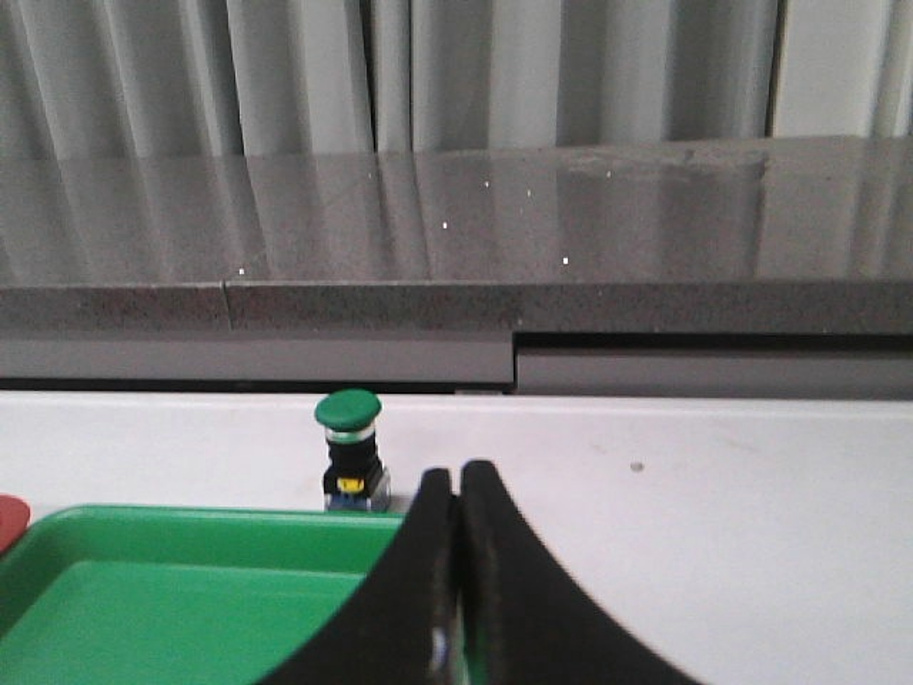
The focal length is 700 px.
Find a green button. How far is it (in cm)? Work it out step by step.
Pixel: (347, 410)
Opposite edges: (315, 410), (380, 410)
Apparent size = 380 - 315 = 65 px
Physical size ≈ 3.6 cm
Depth = focal length * physical size / apparent size = 700 * 3.6 / 65 = 38.8 cm
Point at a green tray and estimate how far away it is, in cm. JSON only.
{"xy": [119, 595], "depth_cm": 37.9}
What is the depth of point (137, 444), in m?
0.522
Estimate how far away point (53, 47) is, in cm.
113.8
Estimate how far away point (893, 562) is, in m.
0.376
